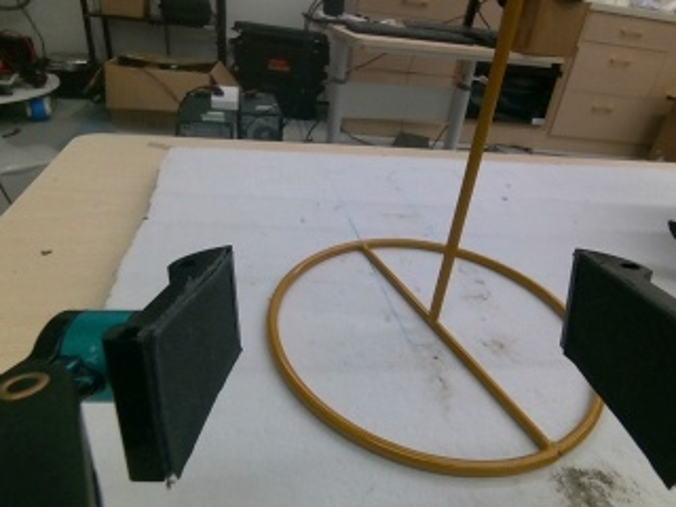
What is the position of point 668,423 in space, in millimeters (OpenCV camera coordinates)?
(54, 28, 72)

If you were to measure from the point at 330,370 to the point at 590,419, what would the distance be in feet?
0.356

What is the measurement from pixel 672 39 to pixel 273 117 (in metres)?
2.489

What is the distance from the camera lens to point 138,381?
0.218ft

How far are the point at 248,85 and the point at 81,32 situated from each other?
1.020m

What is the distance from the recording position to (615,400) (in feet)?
0.289

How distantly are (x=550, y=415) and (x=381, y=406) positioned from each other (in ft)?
0.235

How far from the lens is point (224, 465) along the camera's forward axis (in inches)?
6.24

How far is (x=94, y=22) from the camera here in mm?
2780

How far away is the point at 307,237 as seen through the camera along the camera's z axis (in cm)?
29.6

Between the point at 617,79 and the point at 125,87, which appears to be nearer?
the point at 125,87

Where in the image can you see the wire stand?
(436, 355)

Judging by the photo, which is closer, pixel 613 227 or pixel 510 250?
pixel 510 250

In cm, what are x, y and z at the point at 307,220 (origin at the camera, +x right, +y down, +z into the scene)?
(-2.1, -2.2, 31.7)

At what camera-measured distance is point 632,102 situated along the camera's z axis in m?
2.773

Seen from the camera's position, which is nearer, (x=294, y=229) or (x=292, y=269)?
(x=292, y=269)

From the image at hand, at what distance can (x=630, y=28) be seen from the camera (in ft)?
8.420

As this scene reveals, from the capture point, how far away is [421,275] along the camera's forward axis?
0.270m
